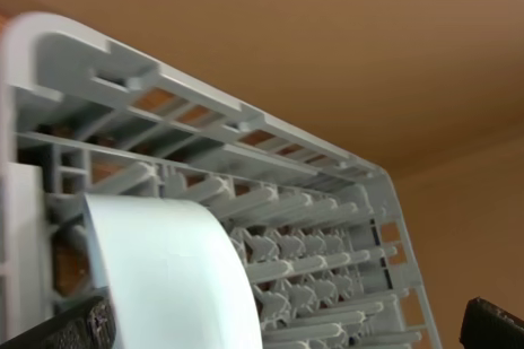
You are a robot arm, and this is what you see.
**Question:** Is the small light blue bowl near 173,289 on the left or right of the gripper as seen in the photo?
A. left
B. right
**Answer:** A.

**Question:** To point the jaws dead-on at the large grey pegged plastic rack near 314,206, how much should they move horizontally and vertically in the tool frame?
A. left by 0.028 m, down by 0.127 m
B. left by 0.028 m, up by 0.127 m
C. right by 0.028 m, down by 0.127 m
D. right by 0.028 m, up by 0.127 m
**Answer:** C.

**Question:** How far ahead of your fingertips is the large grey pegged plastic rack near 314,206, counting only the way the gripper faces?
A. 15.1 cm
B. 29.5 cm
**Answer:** B.

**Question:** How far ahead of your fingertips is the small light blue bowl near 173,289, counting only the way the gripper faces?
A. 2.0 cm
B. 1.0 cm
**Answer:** A.

